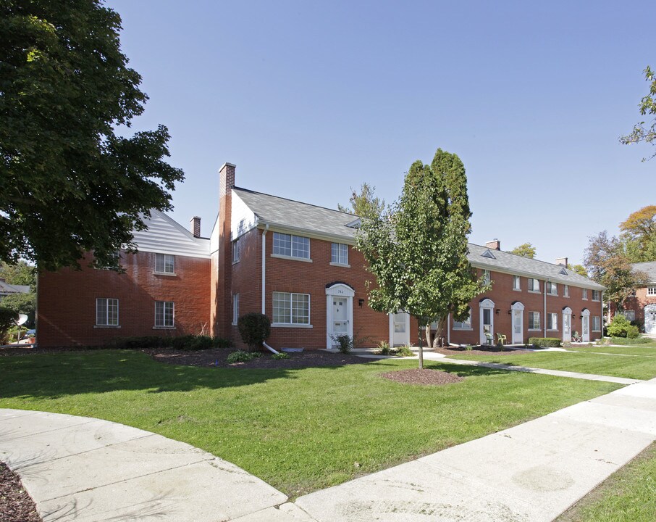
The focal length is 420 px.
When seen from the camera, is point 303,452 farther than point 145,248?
No

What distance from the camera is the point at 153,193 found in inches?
554

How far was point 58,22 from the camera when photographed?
1181 cm

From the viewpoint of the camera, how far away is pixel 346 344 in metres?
17.8

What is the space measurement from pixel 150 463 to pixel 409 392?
18.3 feet

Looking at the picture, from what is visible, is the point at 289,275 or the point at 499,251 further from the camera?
the point at 499,251

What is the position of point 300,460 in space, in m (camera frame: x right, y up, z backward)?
(-0.31, -2.24, -4.73)

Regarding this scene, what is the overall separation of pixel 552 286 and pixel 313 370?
2975cm

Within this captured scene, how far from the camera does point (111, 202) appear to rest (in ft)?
46.1

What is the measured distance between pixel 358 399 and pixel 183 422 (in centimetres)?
325

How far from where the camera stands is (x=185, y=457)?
482 centimetres

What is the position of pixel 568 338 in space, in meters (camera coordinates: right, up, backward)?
(20.40, -6.62, -35.88)

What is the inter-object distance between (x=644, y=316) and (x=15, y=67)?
188ft

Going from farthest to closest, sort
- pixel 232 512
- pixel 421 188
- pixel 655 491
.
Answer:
pixel 421 188 > pixel 655 491 > pixel 232 512

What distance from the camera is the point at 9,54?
11.5 m

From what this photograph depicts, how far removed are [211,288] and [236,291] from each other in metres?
4.65

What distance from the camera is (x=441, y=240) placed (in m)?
10.9

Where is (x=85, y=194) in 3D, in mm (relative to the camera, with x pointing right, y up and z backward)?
(-7065, 1927, -12273)

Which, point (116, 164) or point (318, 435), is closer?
point (318, 435)

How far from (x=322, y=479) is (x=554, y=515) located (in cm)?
210

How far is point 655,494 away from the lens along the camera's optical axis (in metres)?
4.12

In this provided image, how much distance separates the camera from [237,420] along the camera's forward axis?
21.1ft

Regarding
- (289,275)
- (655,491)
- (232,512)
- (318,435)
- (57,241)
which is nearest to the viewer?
(232,512)
